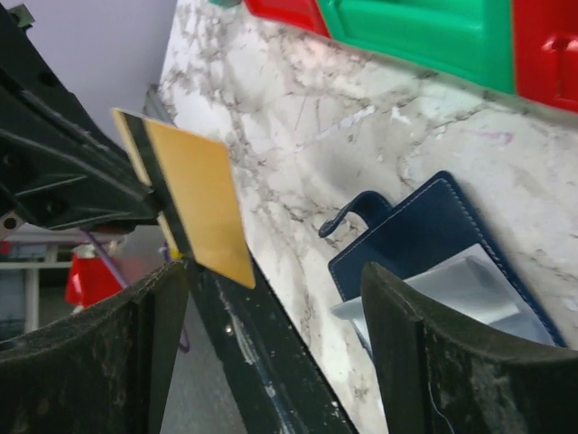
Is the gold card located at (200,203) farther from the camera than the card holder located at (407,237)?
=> No
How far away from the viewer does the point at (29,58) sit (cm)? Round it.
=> Close to 18 centimetres.
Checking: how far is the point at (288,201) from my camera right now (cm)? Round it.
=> It's roughly 32 centimetres from the lens.
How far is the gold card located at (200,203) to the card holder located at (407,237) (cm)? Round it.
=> The distance is about 11 centimetres.
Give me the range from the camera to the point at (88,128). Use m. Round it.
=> Close to 0.18 metres.
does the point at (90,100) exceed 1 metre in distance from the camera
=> No
